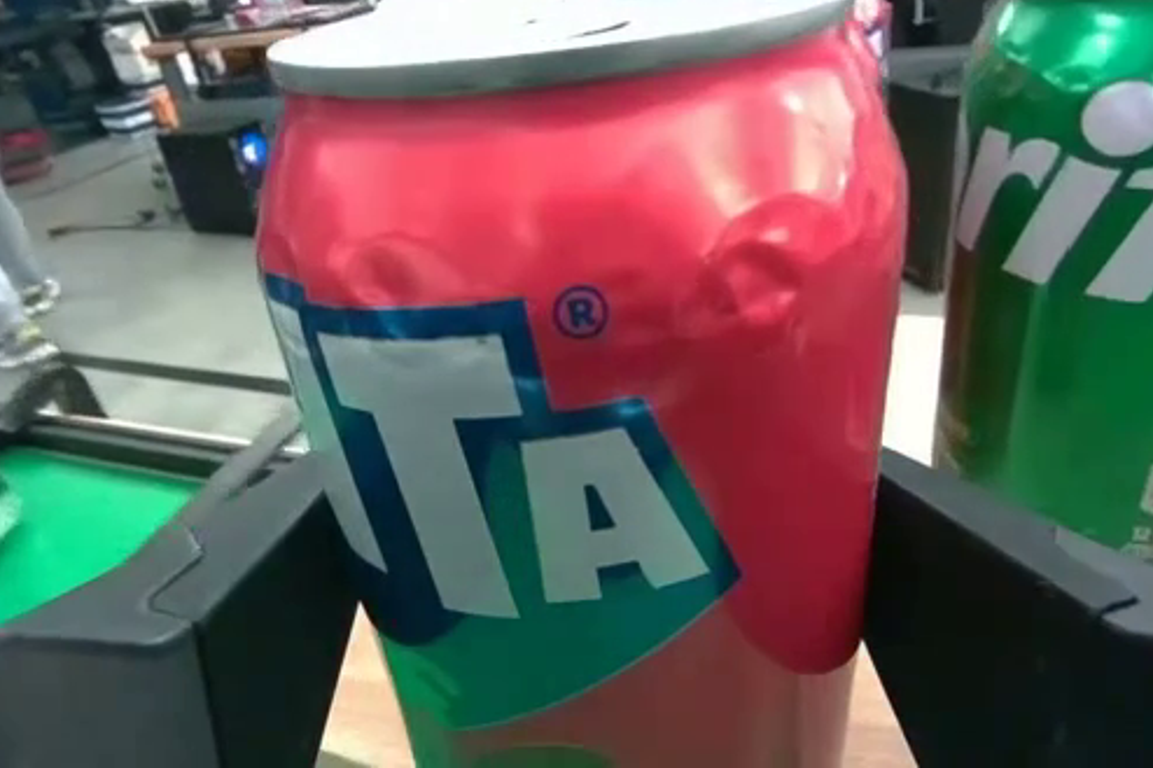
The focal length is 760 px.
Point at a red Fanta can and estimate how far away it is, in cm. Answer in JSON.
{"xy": [582, 348], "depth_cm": 5.7}
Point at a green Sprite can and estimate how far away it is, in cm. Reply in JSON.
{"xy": [1140, 255], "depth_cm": 11.9}
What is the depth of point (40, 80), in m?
4.775
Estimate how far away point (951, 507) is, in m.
0.080
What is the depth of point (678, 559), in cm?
6.7
